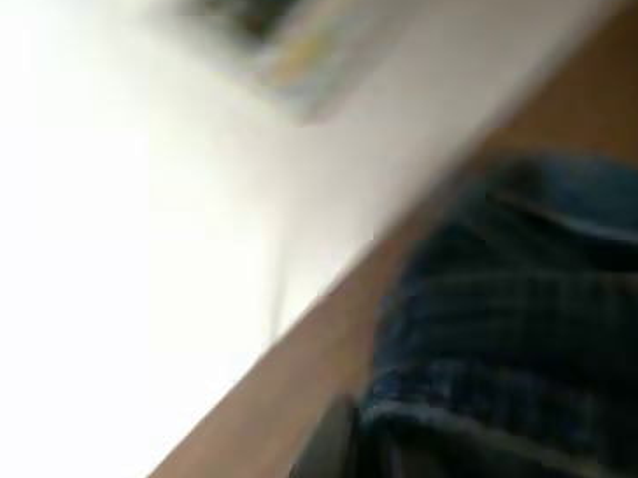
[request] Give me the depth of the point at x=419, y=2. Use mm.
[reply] About 366 mm from the camera.
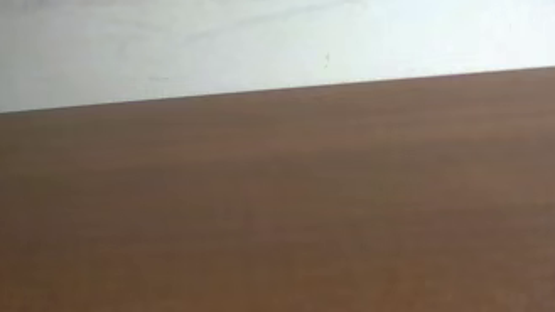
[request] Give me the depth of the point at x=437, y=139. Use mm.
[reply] About 524 mm from the camera.
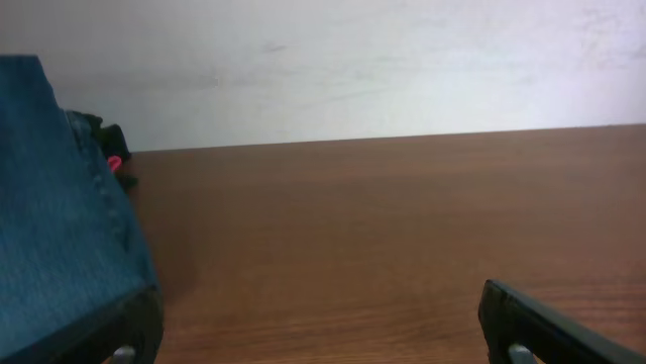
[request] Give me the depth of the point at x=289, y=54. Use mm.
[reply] About 544 mm from the camera.
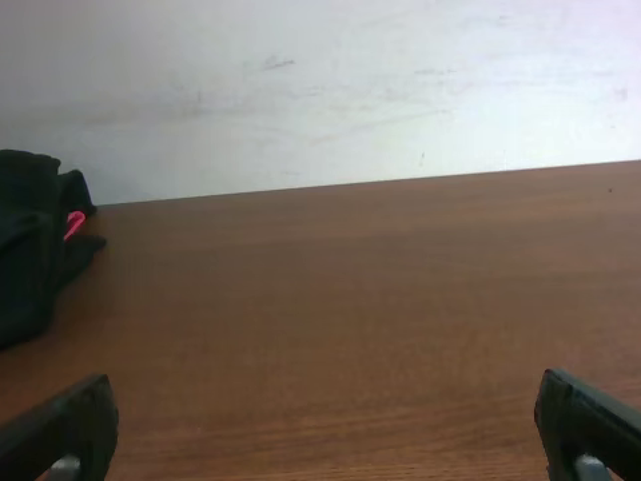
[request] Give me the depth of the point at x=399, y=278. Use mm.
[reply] About 419 mm from the camera.
